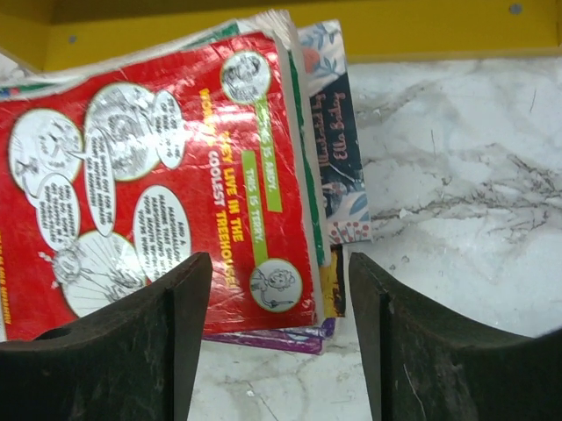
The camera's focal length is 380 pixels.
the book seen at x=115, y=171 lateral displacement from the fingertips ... Left by 3.1 in.
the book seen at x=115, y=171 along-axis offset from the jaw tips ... 2.0 in.
